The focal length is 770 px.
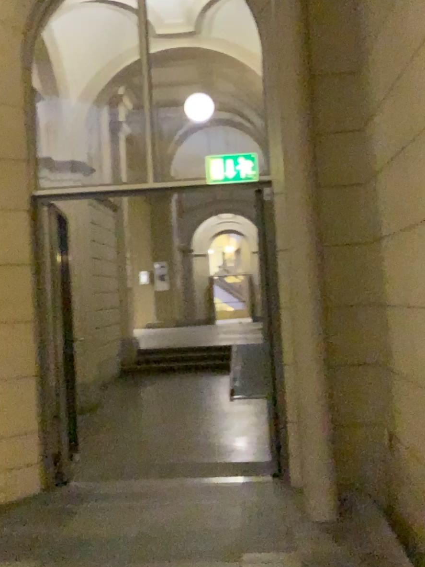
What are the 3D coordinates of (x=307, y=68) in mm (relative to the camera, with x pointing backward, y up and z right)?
(-4709, 1329, 584)

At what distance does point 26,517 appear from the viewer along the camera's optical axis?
4.89m

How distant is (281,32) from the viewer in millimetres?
4628

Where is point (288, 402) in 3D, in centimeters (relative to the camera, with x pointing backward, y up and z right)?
(-467, -71, 46)

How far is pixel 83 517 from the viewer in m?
4.82

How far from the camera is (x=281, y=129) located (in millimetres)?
4608

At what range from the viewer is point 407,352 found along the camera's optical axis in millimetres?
3863

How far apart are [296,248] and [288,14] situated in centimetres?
144

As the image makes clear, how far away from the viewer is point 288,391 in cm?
465

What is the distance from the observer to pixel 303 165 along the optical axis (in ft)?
15.2

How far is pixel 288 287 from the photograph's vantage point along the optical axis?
4598 mm

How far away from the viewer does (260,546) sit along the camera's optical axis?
4177mm

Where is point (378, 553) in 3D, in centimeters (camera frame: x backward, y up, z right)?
(-397, -136, 84)
